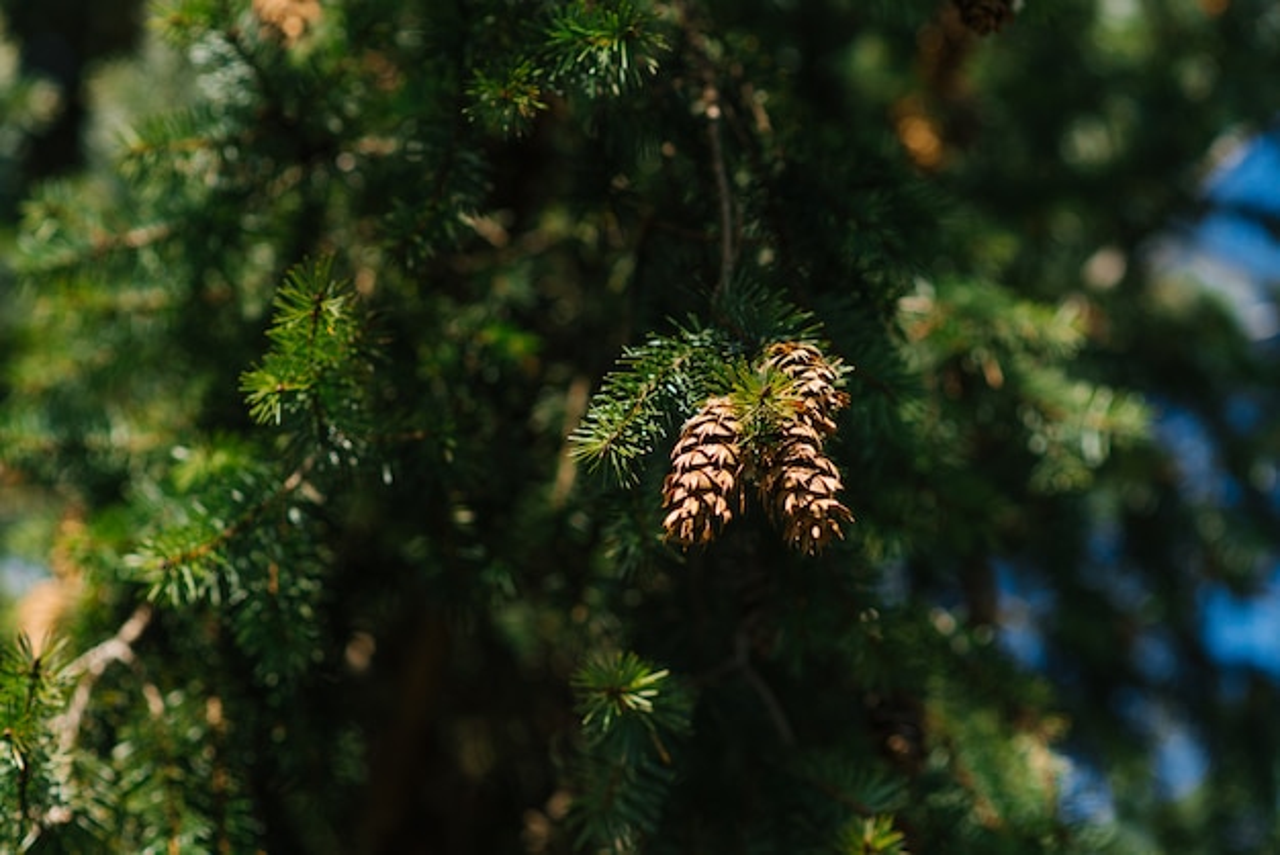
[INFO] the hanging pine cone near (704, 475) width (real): 26 mm
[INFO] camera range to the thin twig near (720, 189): 852 mm
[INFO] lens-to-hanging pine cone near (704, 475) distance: 704 mm
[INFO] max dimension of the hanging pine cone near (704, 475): 57 mm
